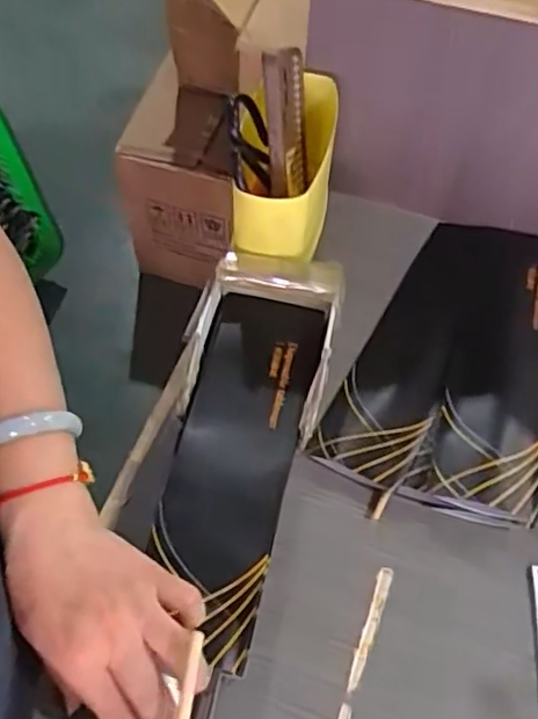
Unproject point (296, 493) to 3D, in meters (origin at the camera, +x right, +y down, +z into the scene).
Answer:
(0.020, 0.100, 0.512)

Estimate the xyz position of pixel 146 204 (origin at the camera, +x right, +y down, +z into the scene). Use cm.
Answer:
(-22.3, -28.1, 126.0)

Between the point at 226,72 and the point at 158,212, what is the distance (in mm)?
268

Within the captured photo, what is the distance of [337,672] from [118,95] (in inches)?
76.76

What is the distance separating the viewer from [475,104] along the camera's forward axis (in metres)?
0.579

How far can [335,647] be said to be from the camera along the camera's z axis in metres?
0.456

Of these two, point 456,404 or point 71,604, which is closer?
point 71,604

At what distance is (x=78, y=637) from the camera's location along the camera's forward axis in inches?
13.51

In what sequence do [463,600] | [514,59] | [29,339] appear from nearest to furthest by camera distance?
[29,339] < [463,600] < [514,59]

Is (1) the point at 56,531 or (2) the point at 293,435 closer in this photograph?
(1) the point at 56,531

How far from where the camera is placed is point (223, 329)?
54.3 centimetres

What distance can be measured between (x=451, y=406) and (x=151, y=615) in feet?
0.932

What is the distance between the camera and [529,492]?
1.613 feet

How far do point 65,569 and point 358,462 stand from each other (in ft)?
0.765

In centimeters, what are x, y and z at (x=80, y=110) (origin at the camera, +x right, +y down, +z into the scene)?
(-57.0, -74.9, 209.4)

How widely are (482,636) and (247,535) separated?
0.571ft

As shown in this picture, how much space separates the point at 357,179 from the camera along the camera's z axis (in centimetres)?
68.8

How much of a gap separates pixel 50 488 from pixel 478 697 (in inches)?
11.93

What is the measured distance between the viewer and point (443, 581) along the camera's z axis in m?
0.481

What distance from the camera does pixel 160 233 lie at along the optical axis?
4.339 feet

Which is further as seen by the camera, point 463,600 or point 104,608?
point 463,600

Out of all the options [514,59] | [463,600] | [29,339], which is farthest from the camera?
[514,59]

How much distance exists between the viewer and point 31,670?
403 millimetres
